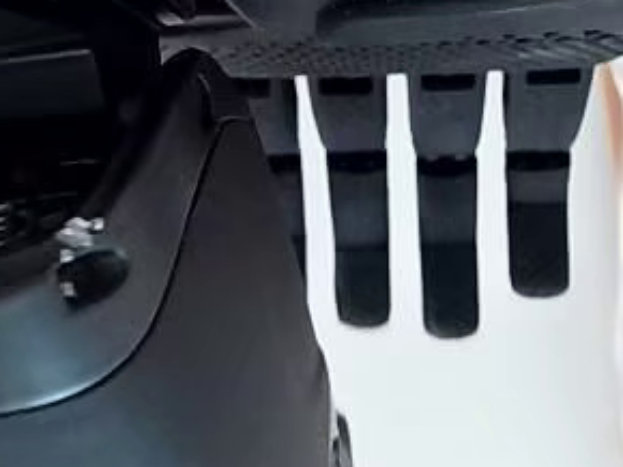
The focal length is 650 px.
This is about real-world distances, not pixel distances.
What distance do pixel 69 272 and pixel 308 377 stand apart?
4.2 centimetres

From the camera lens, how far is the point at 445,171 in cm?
15.6

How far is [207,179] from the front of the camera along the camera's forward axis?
65 mm

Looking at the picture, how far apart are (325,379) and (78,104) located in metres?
0.052

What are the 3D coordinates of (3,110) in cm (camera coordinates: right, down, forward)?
(-2.8, -1.1, 5.9)

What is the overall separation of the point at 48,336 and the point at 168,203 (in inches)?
0.60

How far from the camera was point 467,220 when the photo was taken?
162 mm

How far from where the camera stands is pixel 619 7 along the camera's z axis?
63 millimetres

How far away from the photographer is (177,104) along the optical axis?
2.47 inches

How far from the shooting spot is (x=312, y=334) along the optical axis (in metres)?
0.087

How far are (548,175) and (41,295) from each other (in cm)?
13.3

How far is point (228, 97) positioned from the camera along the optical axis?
2.77 inches

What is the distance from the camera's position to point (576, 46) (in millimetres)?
76

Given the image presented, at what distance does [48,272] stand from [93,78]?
0.063 ft

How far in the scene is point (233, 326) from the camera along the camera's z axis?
68 millimetres

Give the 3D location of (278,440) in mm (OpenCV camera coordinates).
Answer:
(-4, 23, 77)

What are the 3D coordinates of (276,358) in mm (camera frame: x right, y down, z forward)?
(-4, 14, 76)
